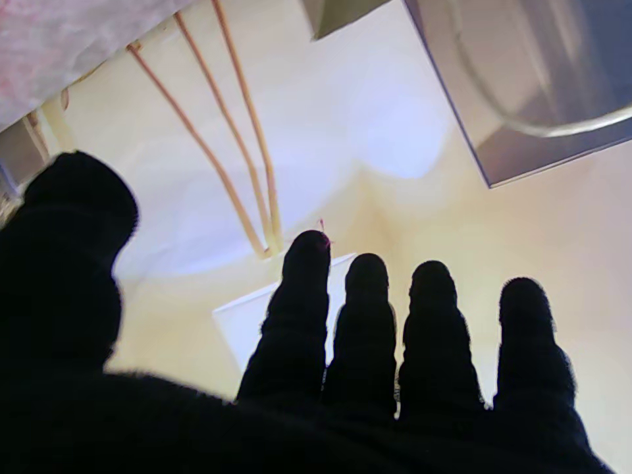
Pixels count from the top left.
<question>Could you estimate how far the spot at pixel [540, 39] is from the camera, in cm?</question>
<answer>40 centimeters</answer>
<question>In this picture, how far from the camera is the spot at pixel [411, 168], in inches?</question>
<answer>19 inches</answer>
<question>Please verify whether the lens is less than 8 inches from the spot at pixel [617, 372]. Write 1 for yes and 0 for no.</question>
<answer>0</answer>
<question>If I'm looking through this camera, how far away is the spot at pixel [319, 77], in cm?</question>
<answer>50 centimeters</answer>
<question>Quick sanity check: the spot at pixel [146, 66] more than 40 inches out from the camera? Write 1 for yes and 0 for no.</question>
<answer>0</answer>
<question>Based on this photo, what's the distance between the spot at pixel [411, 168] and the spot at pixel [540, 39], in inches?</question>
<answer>8 inches</answer>
